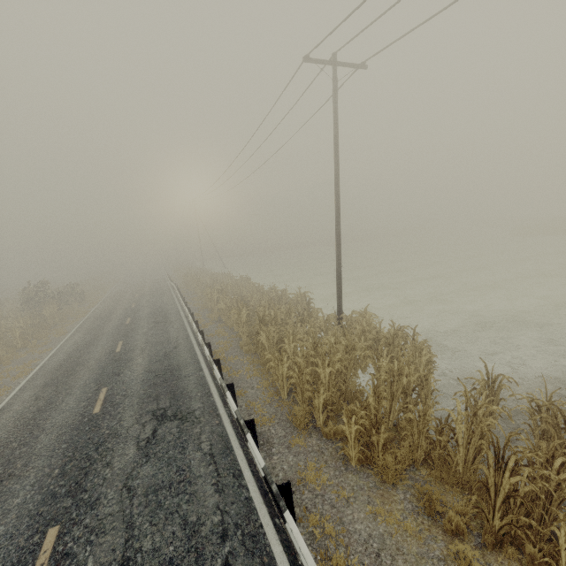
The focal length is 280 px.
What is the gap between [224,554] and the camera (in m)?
4.64

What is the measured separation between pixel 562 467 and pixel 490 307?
46.0 feet

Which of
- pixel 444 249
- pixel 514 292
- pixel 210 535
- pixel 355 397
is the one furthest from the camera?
pixel 444 249

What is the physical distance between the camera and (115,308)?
2566cm

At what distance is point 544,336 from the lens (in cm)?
1177

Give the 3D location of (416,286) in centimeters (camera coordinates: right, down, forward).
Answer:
(1096, 33, 2316)

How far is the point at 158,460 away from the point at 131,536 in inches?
70.2

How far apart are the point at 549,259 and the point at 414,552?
33.1 meters

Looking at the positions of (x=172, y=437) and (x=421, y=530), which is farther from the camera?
(x=172, y=437)

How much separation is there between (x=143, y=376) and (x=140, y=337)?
5680 millimetres

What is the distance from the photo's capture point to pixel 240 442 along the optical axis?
7.23m

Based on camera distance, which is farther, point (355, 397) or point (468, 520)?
point (355, 397)

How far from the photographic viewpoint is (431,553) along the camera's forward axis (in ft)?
14.7

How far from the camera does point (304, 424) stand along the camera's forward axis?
776cm

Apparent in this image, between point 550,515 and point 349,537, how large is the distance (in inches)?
127

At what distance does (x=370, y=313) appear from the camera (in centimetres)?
1225

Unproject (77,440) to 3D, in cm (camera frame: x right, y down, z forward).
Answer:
(-570, 438, 785)

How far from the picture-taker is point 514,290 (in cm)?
1914

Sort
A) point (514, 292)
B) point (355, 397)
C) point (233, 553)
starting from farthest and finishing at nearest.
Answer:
point (514, 292), point (355, 397), point (233, 553)

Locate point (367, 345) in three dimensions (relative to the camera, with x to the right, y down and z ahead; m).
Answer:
(3.06, 2.26, 10.26)

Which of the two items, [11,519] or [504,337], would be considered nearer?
[11,519]

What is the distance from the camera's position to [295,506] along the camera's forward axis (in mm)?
5488
